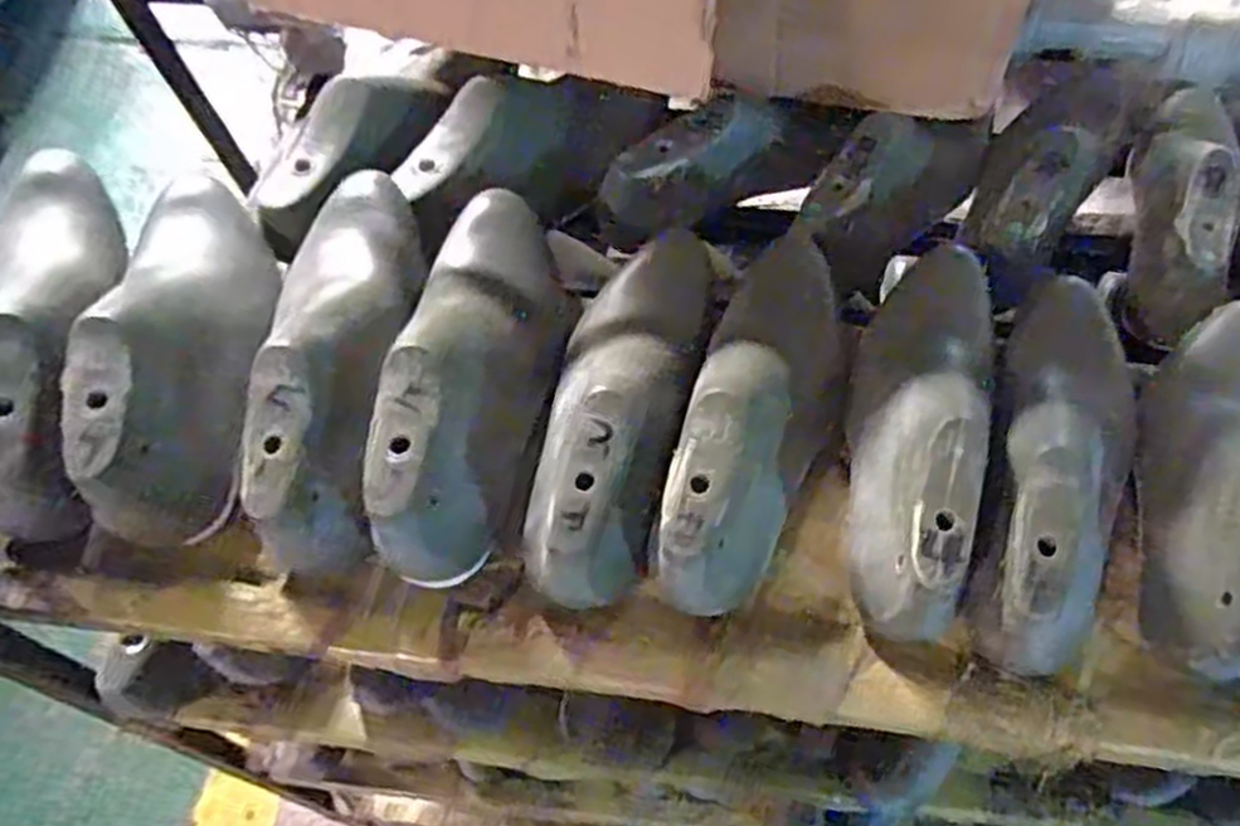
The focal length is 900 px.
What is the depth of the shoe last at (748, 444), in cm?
47.1
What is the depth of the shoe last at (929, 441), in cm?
45.5
